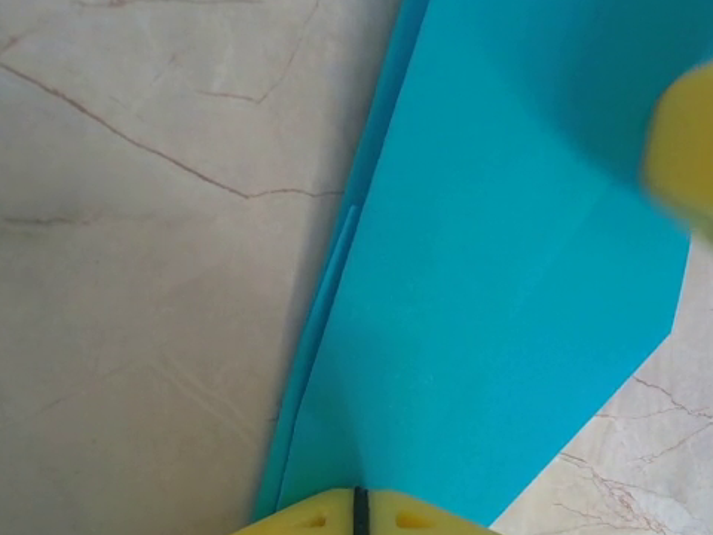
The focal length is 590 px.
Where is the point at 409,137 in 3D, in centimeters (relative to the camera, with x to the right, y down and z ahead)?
(0.8, -1.9, 8.5)

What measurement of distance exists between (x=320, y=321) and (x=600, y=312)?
69 millimetres

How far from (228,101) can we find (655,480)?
146 millimetres

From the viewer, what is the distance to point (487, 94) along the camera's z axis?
91 mm

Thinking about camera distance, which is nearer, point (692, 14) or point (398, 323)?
point (398, 323)

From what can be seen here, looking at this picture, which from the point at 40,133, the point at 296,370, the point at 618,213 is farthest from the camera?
the point at 618,213

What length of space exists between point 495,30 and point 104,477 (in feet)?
0.271

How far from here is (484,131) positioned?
9.2 cm

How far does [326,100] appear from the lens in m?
0.081

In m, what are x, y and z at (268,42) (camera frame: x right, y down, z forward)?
(-0.011, -0.028, 0.075)

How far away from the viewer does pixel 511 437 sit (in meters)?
0.112

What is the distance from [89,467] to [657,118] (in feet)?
0.278

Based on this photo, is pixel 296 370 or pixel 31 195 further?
pixel 296 370

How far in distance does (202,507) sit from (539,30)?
88 millimetres

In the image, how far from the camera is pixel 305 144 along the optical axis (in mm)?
80

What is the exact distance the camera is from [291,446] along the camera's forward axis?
0.083 meters

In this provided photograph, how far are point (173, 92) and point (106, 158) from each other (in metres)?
0.011

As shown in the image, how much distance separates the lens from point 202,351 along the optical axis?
0.075 meters

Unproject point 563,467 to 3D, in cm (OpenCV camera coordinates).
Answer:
(4.6, 4.4, 12.6)

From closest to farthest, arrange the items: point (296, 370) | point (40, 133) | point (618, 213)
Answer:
point (40, 133)
point (296, 370)
point (618, 213)

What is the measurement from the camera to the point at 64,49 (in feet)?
0.206

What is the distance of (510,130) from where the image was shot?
0.095m
